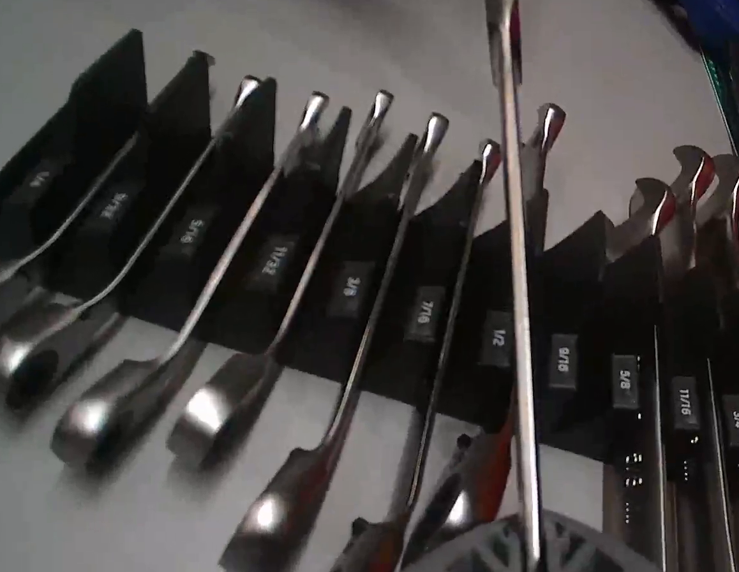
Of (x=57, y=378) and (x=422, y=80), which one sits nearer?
(x=57, y=378)

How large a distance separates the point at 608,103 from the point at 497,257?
0.176m

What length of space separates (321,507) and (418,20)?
23.4cm

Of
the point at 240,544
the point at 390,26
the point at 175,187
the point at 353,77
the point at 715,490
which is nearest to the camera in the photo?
the point at 240,544

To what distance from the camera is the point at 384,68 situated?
0.259m

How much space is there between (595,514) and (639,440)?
0.076ft

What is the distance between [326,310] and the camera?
147 millimetres

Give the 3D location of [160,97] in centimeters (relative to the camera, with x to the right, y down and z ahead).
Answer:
(-4.8, -4.3, 15.2)

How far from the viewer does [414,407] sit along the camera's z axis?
159mm

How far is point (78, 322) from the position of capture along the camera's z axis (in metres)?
0.140

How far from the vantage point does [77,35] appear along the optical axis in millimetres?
225

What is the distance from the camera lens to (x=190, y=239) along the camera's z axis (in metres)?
0.147

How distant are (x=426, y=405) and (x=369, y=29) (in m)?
0.186

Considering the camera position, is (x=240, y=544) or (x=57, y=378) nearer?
(x=240, y=544)

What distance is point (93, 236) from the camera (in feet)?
0.474

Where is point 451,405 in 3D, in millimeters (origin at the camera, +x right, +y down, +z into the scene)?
(19, 30, 156)

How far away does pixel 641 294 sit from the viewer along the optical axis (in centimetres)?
15.3

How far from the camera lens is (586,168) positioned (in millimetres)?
252

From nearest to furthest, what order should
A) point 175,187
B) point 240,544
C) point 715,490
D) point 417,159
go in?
point 240,544 < point 715,490 < point 175,187 < point 417,159

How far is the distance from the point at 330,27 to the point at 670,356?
0.195 meters

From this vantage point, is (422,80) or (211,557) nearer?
(211,557)

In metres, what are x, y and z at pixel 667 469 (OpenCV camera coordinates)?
(0.074, 0.046, 0.143)
